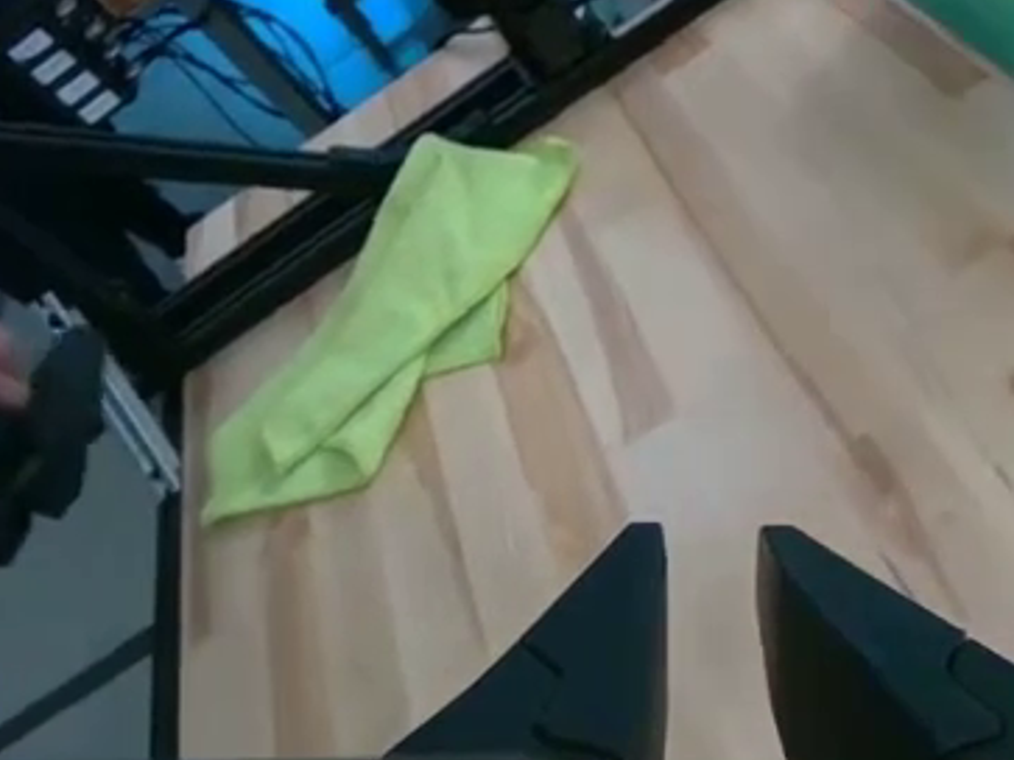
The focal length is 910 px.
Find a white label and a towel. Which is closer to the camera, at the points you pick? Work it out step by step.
White label: pixel (32, 46), depth ≈ 147.5 cm
Towel: pixel (417, 314), depth ≈ 54.2 cm
Comparison: 54.2 < 147.5
Answer: towel
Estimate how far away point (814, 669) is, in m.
0.086
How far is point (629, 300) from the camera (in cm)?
49.6
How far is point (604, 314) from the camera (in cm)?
49.8
